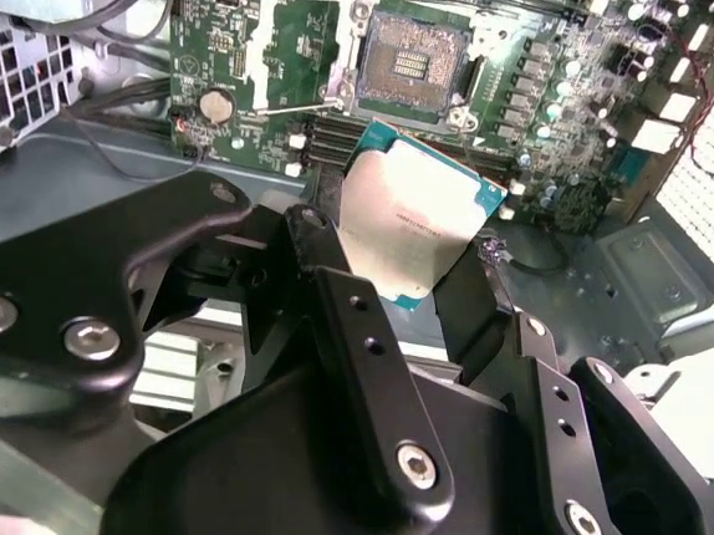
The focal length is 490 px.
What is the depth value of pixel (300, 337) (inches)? That's 3.5 inches.
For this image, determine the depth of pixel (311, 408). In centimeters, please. About 7.4 centimeters from the camera.
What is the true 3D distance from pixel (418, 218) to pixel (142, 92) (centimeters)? approx 25.9 centimeters
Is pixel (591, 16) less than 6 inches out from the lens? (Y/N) N
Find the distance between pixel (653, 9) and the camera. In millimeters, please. The camera is 266 millimeters from pixel (653, 9).
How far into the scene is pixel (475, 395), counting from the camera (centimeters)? The depth is 9.1 centimeters.
